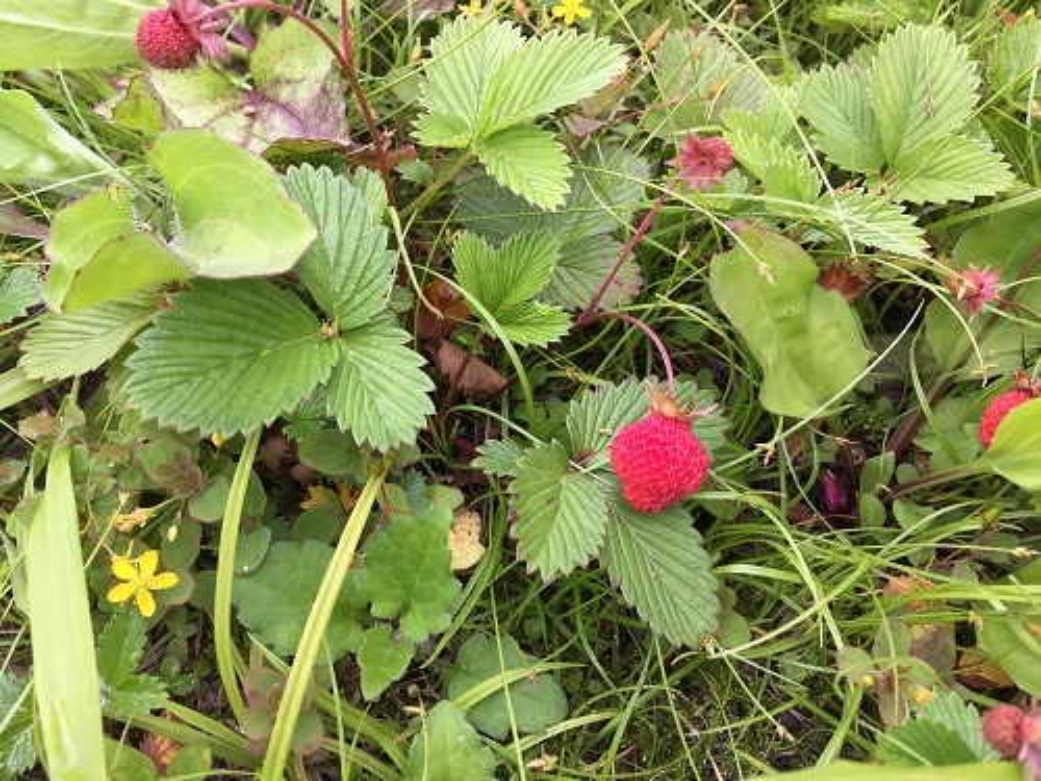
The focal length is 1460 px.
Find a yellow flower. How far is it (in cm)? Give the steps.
Position in the image: (140, 582)
Edge pixels: (109, 590), (175, 580)
Span in pixels = √((175 - 109)² + (590 - 580)²) = 67 px
Real span ≈ 1.1 cm
Distance from the camera = focal length · real span / span in pixels = 1460 · 1.1 / 67 = 24.0 cm
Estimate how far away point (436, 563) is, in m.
0.238
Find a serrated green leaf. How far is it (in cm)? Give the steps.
Position in the image: (227, 357)
Edge pixels: (125, 386), (319, 334)
Span in pixels = √((319 - 125)² + (386 - 334)²) = 201 px
Real span ≈ 3.2 cm
Distance from the camera = focal length · real span / span in pixels = 1460 · 3.2 / 201 = 23.2 cm
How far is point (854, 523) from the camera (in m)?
0.267
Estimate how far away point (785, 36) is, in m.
0.307
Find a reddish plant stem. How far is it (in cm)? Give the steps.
Position in the image: (625, 257)
Edge pixels: (577, 328), (677, 178)
Span in pixels = √((677 - 577)² + (328 - 178)²) = 180 px
Real span ≈ 3.2 cm
Distance from the camera = focal length · real span / span in pixels = 1460 · 3.2 / 180 = 26.0 cm
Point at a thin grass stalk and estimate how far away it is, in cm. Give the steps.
Position in the image: (230, 575)
Edge pixels: (236, 717), (250, 434)
Span in pixels = √((250 - 236)² + (717 - 434)²) = 283 px
Real span ≈ 4.6 cm
Distance from the camera = focal length · real span / span in pixels = 1460 · 4.6 / 283 = 23.7 cm
